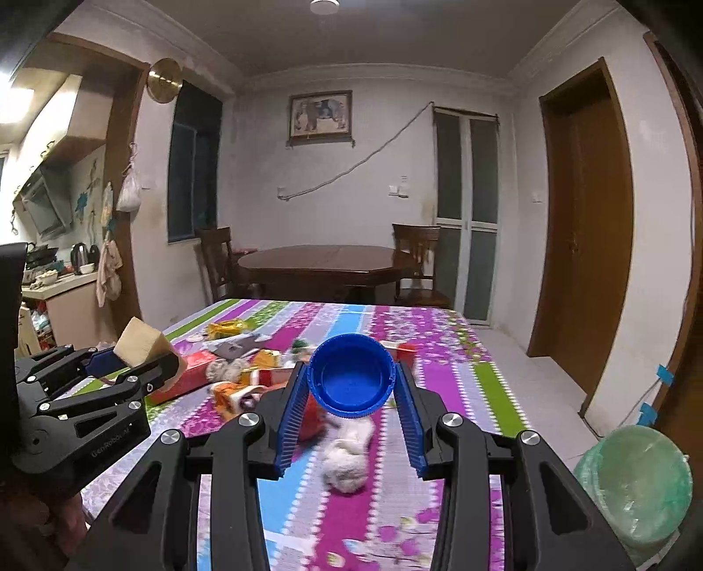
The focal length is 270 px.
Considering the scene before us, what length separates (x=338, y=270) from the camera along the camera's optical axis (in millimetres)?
1248

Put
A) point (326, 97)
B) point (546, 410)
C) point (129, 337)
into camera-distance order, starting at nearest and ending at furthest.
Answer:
1. point (129, 337)
2. point (546, 410)
3. point (326, 97)

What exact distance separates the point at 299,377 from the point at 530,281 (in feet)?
7.870

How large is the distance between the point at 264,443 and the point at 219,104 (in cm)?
290.8

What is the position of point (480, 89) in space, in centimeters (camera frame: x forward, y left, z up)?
(183.7, -127.9, 208.7)

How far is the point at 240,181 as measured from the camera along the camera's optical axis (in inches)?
89.30

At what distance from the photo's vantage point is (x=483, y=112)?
1.911 meters

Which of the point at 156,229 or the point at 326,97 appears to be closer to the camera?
the point at 156,229

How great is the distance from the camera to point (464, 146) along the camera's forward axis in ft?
6.799

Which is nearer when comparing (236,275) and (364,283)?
(364,283)

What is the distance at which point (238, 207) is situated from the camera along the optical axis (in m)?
2.341

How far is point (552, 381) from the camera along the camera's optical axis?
4.876 ft

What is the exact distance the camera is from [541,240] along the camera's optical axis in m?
1.735

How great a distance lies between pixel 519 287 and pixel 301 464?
2.481 m

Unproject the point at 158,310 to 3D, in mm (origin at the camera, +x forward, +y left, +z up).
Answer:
(1418, 1240, -70)

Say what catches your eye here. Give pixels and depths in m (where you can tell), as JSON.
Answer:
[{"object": "green-bagged bin", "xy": [633, 483]}, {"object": "blue bottle cap", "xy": [352, 374], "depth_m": 0.122}, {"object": "white wad", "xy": [347, 461], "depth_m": 0.204}, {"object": "dark round table", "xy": [325, 259]}]

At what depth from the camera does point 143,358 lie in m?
0.114

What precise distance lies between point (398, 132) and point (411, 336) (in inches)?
85.71
